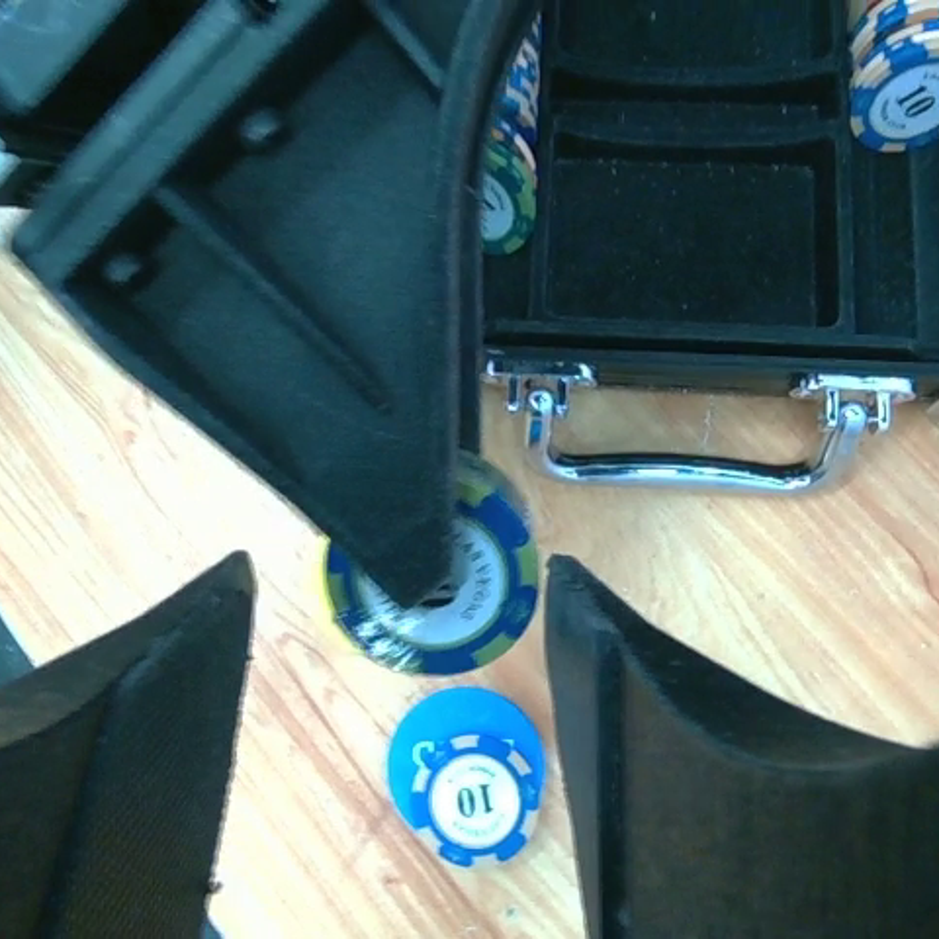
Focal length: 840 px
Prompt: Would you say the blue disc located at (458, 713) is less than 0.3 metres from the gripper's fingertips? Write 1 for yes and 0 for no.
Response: 1

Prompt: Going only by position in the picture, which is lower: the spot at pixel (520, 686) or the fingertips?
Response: the spot at pixel (520, 686)

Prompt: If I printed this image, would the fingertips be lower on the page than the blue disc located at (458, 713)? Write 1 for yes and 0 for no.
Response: 0

